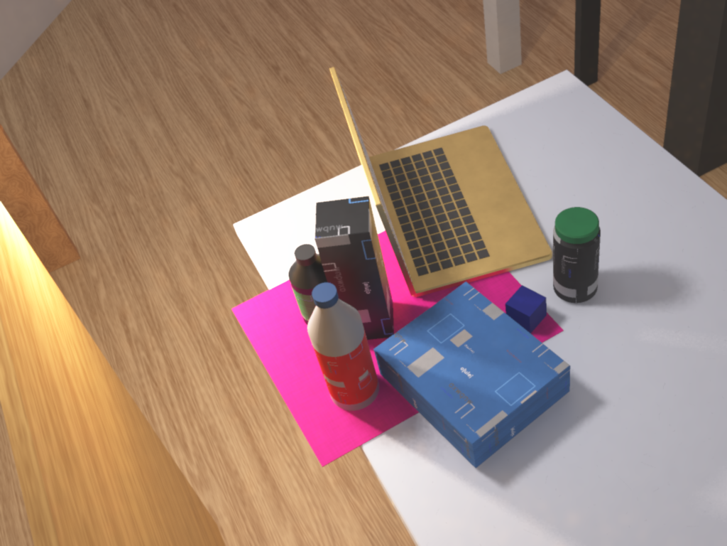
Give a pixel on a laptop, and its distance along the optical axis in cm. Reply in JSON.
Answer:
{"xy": [450, 208], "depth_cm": 137.7}

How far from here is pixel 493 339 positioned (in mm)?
1141

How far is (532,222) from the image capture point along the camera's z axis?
4.365ft

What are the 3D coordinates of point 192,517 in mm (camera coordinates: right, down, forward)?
(-328, 469, 1671)

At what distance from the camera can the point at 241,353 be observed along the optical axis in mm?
2364

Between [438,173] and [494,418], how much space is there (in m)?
0.506

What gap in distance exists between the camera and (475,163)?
1437 mm

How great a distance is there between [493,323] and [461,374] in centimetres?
9.0

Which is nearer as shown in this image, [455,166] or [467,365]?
[467,365]

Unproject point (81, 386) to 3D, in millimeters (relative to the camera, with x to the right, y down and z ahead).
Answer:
(-382, 153, 1176)

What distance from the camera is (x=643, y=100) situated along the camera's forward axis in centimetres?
275.9

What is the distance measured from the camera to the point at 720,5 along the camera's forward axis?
209.0cm

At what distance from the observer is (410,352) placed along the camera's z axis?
1.150 m

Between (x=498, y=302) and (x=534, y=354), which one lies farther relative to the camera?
(x=498, y=302)

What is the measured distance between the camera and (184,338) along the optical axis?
2.432 meters

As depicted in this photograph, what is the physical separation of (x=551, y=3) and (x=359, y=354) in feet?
8.044

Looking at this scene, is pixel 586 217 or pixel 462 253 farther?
pixel 462 253

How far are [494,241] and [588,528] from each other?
46.2cm
